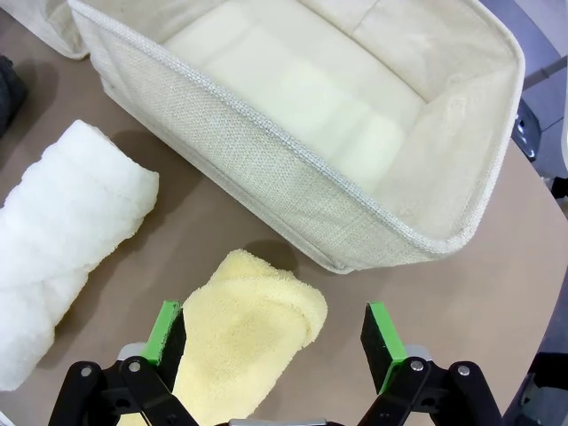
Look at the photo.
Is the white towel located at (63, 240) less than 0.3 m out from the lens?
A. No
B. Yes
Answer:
B
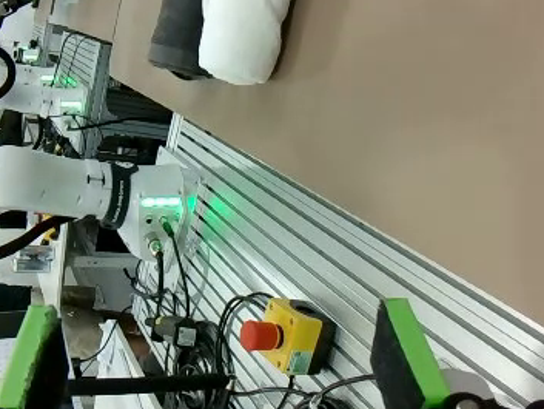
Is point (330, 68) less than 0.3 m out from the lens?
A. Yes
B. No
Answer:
B
